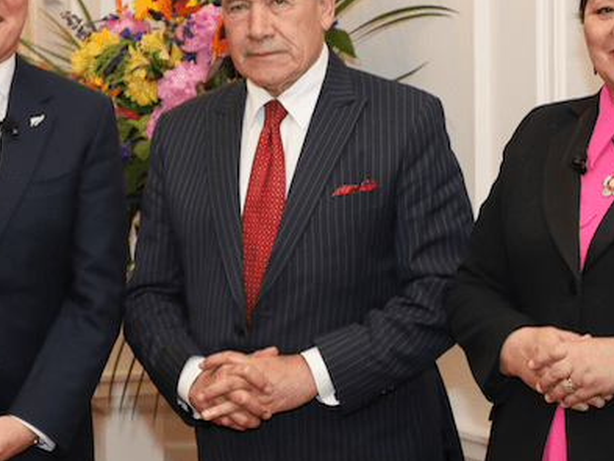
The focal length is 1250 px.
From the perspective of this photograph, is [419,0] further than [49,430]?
Yes

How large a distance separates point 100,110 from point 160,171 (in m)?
0.16

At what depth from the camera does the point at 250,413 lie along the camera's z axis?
6.84 ft

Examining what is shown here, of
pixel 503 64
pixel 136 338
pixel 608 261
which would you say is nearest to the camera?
pixel 608 261

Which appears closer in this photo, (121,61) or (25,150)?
(25,150)

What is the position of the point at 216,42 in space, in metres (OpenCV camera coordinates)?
(-0.21, -0.43, 2.83)

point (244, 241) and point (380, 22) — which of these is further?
point (380, 22)

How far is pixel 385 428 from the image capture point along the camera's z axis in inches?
85.5

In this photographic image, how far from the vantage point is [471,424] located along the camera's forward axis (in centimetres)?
296

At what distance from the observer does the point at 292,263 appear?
2.15 m

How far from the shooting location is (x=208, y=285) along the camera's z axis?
2210 mm

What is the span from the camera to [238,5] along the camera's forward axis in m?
2.25

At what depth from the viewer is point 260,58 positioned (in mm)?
2233

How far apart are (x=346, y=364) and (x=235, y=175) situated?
15.9 inches

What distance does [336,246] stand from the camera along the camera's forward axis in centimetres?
215

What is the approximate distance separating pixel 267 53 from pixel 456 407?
1153mm

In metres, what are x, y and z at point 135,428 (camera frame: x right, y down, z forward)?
(-0.50, 0.58, 3.65)

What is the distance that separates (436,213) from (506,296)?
21 cm

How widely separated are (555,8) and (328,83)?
0.65 meters

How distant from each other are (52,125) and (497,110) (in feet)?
3.53

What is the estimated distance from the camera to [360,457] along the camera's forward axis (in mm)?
2146

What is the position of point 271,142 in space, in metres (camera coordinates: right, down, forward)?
(-0.06, -0.16, 2.24)

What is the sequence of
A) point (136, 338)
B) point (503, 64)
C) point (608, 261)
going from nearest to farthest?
point (608, 261)
point (136, 338)
point (503, 64)
